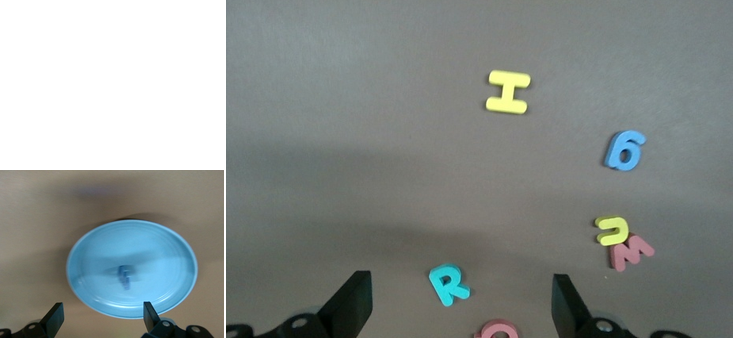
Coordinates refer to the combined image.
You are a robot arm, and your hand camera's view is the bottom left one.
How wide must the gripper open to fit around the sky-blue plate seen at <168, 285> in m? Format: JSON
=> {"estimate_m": 0.190}
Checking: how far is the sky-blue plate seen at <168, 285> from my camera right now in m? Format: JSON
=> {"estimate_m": 0.231}
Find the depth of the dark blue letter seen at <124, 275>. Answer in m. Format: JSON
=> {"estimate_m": 0.229}
